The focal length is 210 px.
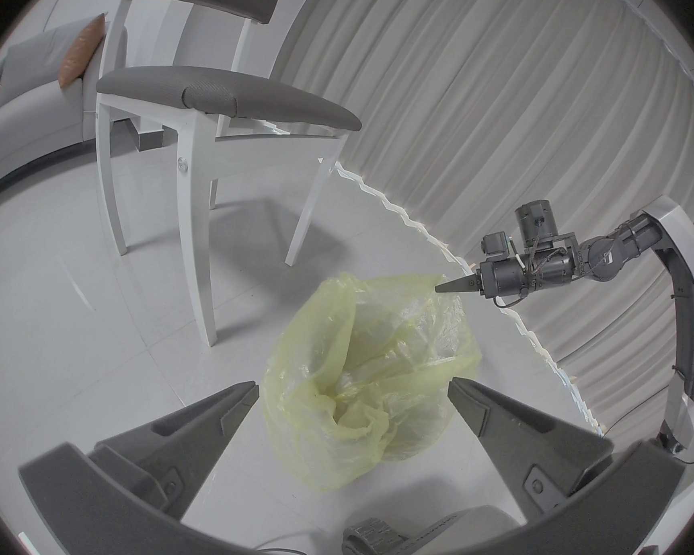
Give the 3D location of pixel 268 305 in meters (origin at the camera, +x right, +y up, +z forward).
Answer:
(-0.202, -0.072, 0.516)

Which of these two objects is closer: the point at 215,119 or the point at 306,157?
the point at 215,119

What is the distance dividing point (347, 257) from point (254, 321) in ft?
1.447

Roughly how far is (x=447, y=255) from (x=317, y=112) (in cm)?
132.2

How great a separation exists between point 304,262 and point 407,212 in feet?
3.315

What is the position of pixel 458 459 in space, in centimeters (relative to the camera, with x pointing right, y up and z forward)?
(31.5, -51.4, 42.2)

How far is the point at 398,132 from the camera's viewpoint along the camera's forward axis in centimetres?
119.7

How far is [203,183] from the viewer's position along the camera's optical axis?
0.169 meters

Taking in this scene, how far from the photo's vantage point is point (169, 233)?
0.501 meters

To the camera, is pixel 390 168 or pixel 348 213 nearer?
pixel 348 213

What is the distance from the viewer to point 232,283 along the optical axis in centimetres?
50.5

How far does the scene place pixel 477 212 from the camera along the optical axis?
1.159 meters

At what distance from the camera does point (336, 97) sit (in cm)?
128.4

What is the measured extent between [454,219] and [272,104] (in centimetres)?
135.5

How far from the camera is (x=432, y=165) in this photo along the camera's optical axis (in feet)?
3.985

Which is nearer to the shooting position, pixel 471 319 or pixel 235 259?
pixel 235 259

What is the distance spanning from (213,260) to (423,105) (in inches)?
57.80

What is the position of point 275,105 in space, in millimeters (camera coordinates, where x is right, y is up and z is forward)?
(-69, 167, 160)

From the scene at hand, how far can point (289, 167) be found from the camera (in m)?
1.169

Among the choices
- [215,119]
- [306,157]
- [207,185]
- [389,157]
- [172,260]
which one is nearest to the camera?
[215,119]

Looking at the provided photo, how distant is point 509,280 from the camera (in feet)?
0.818

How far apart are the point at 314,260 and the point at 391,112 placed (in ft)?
4.126

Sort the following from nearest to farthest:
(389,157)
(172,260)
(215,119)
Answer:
(215,119) < (172,260) < (389,157)
